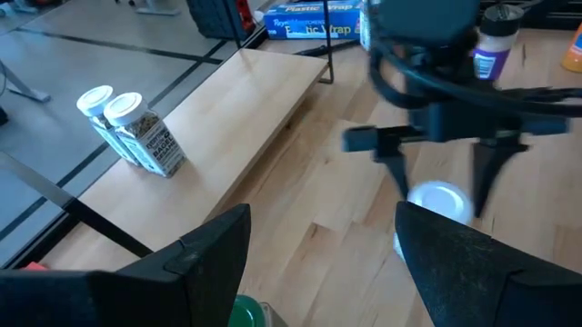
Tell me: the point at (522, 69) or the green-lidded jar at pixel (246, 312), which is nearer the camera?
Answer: The green-lidded jar at pixel (246, 312) sits closer.
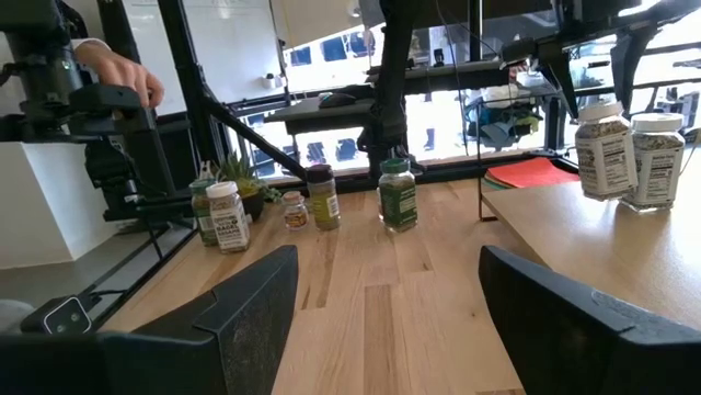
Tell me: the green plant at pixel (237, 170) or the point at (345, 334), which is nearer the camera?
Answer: The point at (345, 334) sits closer.
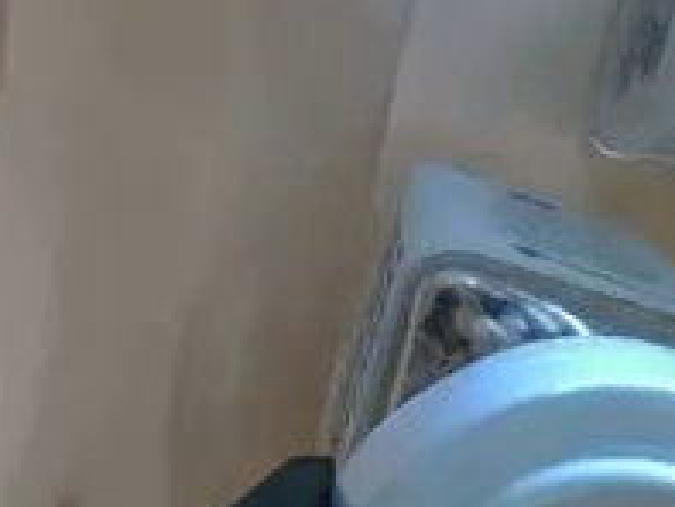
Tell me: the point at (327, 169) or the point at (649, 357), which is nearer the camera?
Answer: The point at (649, 357) sits closer.
